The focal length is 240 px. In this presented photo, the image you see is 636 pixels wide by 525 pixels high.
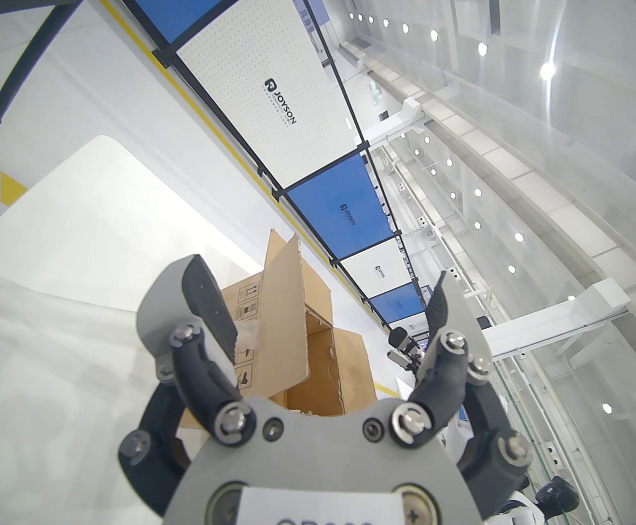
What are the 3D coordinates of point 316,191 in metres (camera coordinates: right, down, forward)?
(-0.080, -0.836, 2.782)

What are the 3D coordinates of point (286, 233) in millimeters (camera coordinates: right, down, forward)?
(-409, -331, 2658)

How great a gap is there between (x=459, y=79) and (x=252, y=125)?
6990 millimetres

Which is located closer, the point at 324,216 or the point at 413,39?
the point at 324,216

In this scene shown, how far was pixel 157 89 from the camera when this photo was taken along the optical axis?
1559mm

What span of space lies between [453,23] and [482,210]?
493.0 cm

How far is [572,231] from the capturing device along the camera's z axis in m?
4.932

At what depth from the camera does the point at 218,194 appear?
178.8cm

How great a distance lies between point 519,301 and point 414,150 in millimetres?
5953

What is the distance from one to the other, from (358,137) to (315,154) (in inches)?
19.61

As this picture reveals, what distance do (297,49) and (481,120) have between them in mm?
6752

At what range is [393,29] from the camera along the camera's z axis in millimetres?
7173

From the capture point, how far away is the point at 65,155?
0.890m

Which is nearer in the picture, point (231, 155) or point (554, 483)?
point (554, 483)

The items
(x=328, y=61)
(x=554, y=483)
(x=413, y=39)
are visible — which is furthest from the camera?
(x=413, y=39)

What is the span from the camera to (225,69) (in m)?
1.828

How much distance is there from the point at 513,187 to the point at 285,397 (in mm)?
7619

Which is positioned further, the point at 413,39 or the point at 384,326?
the point at 413,39

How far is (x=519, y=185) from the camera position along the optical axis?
5677 mm

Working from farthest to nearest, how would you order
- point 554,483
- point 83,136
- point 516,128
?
point 516,128, point 554,483, point 83,136

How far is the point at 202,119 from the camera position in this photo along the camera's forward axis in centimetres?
193.3

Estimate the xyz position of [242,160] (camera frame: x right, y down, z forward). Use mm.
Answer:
(-808, -1012, 2319)

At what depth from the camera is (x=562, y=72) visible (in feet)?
12.732
